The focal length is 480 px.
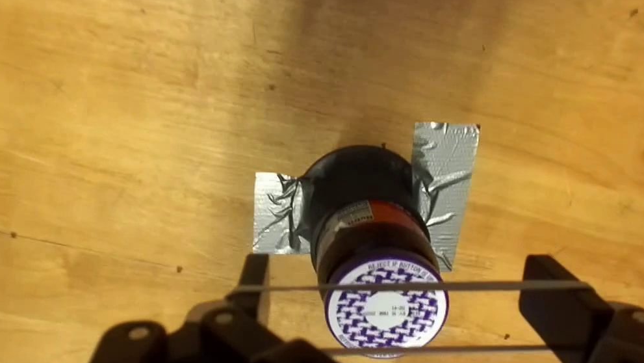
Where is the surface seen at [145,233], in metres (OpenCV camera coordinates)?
(-0.140, 0.042, 0.374)

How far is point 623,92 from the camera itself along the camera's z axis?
1.168ft

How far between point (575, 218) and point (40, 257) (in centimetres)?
43.3

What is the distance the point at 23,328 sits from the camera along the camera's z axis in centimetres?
40.3

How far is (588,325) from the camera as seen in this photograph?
12.6 cm

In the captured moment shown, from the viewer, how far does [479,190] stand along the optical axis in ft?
1.235

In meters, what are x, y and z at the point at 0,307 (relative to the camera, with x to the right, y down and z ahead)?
(-0.274, 0.107, 0.395)

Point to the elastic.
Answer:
(487, 285)

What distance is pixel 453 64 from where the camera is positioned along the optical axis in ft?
1.128

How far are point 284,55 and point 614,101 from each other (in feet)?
0.795

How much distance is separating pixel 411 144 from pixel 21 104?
0.932ft

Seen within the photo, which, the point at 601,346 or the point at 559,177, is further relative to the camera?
the point at 559,177

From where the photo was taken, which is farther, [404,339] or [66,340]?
[66,340]

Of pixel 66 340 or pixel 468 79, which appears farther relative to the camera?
pixel 66 340

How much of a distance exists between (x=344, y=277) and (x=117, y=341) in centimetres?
15.1

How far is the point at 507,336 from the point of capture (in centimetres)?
42.7

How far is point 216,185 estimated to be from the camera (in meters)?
0.364

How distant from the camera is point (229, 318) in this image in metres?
0.111
